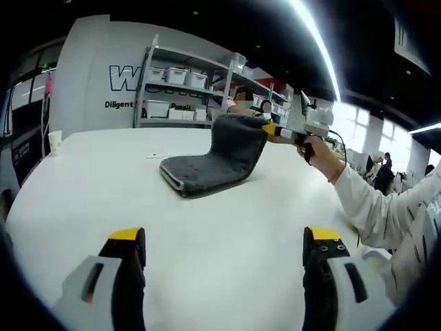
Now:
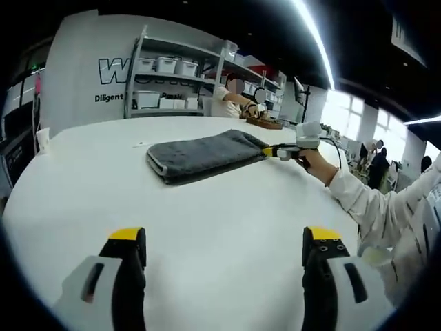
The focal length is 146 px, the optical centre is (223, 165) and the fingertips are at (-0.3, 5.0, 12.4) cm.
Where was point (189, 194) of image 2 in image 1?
[203, 208]
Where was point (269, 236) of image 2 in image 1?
[275, 245]
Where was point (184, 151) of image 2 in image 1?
[196, 165]
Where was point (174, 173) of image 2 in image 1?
[190, 188]
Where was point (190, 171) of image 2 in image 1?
[204, 186]
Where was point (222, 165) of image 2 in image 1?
[232, 180]
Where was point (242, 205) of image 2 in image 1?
[251, 218]
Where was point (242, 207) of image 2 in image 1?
[251, 219]
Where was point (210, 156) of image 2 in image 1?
[221, 172]
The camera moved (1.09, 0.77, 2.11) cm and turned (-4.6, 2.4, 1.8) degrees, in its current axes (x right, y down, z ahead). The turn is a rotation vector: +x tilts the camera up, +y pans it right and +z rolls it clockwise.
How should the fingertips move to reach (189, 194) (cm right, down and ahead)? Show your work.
Same point in image 1: (203, 208)
Lens distortion: small
Corrected for the turn = (203, 208) rotated by (4.6, -2.4, -1.8) degrees = (198, 196)
Disparity in x = 198 - 189 = 9 px, too small to triangulate
Depth ≈ 23.4 cm
Right of the camera ≈ -5.7 cm
Down from the camera ≈ 4.8 cm
Offset = (right, down, depth) - fingertips = (-5.7, 4.8, 23.4) - (-0.3, 5.0, 12.4) = (-5.4, -0.2, 11.0) cm
Would the fingertips close on that exact spot? no
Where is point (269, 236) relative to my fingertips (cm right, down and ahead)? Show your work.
Same point in image 1: (275, 245)
Lens distortion: too large to triangulate
Depth ≈ 17.4 cm
Right of the camera ≈ 6.1 cm
Down from the camera ≈ 9.6 cm
Offset = (right, down, depth) - fingertips = (6.1, 9.6, 17.4) - (-0.3, 5.0, 12.4) = (6.4, 4.6, 5.0) cm
Would the fingertips close on that exact spot? no
